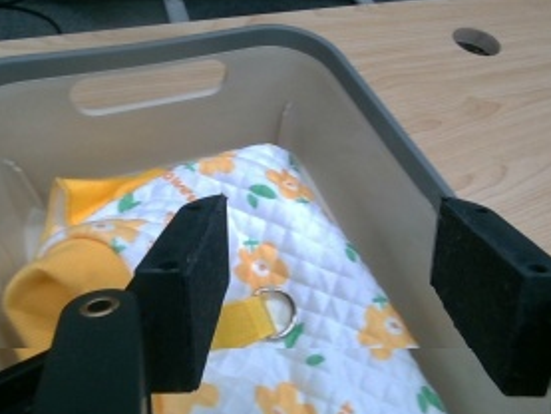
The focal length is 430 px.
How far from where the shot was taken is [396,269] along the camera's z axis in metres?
0.22

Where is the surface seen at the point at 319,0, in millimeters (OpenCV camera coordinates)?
(172, -806, 1671)

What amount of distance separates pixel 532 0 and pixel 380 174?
0.43 m

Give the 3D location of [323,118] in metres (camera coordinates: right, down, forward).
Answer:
(0.029, -0.053, 0.256)

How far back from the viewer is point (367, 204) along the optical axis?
0.771 ft

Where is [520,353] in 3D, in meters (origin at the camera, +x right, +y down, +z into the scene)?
(0.042, 0.025, 0.072)

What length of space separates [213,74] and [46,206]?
16.6 centimetres

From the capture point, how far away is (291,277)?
0.701ft

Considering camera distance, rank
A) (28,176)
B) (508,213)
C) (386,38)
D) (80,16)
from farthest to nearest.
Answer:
(80,16), (386,38), (508,213), (28,176)

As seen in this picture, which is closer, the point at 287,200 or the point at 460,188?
the point at 287,200

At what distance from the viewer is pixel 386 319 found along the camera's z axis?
201 mm

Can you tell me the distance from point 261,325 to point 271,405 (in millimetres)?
35

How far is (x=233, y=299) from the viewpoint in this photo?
0.664ft

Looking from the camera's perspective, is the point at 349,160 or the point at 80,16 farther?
the point at 80,16

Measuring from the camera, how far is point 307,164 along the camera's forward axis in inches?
11.36

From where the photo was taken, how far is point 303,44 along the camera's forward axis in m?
0.24

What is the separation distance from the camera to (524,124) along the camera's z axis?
0.35 m

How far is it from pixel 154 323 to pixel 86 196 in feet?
0.58

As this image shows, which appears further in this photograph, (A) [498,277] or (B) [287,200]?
(B) [287,200]

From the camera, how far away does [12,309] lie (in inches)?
6.75

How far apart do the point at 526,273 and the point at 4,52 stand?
0.39m

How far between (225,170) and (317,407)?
0.12m

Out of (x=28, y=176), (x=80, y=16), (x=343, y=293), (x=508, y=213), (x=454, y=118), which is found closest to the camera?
(x=343, y=293)
